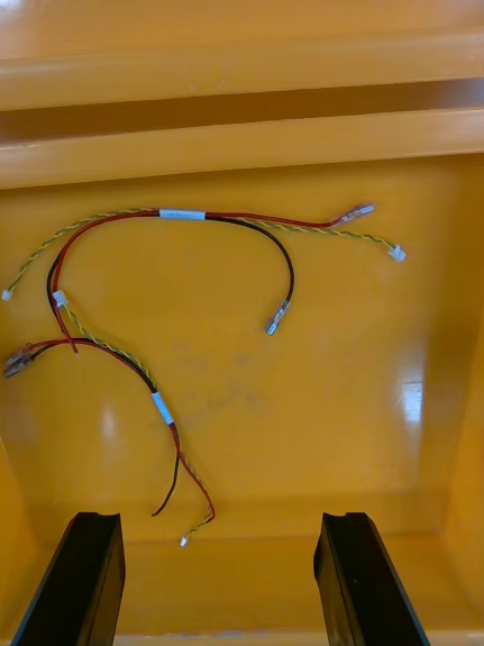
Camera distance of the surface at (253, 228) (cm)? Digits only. 22.6
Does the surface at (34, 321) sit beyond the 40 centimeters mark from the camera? No
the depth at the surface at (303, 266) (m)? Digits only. 0.238
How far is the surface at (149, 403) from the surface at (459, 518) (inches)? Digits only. 8.7
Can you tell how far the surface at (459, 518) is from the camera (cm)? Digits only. 30.4
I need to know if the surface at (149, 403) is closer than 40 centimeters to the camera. Yes
